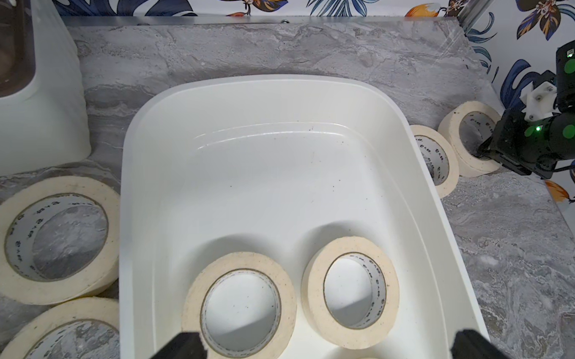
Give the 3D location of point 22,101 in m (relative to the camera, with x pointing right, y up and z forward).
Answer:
(-0.206, 0.056, 0.259)

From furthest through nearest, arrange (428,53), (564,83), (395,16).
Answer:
(395,16)
(428,53)
(564,83)

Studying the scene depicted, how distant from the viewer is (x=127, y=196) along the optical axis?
0.27 metres

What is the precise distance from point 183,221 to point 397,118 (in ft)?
0.96

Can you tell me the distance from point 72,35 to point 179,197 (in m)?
0.26

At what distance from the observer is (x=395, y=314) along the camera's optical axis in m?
0.32

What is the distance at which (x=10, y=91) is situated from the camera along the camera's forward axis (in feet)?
0.81

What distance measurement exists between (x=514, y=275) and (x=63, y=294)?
0.57m

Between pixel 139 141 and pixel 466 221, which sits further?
pixel 466 221

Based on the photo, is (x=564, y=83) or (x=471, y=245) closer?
(x=564, y=83)

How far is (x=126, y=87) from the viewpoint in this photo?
0.42 metres

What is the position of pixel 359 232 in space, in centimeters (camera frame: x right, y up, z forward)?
(10.2, -6.8, 38.5)

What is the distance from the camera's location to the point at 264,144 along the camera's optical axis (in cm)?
41.2

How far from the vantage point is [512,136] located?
372 mm

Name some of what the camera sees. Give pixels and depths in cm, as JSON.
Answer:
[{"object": "neighbour roll", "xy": [451, 171], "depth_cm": 40.5}, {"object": "storage box", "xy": [280, 160], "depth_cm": 40.7}]

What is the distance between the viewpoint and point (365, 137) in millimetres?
420

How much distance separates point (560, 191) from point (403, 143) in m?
0.44

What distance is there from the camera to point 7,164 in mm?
332
